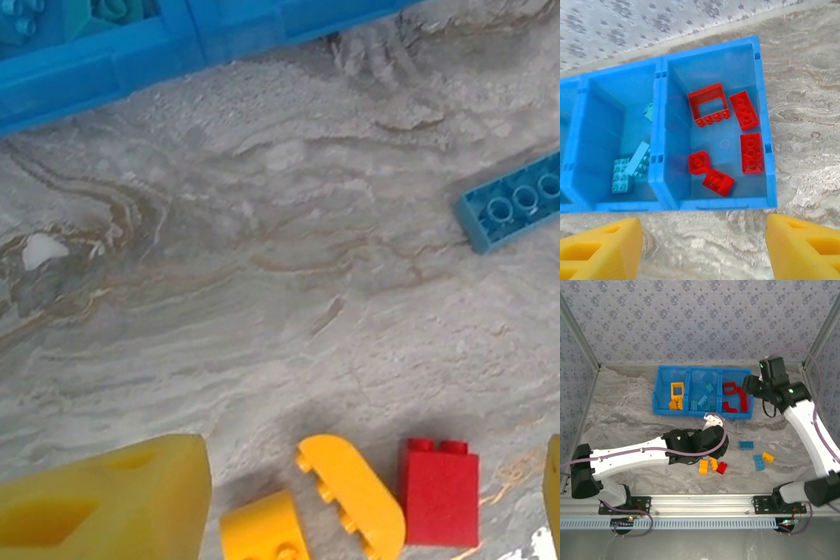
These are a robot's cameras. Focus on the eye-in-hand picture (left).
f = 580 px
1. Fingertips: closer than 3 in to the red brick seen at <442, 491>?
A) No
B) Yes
A
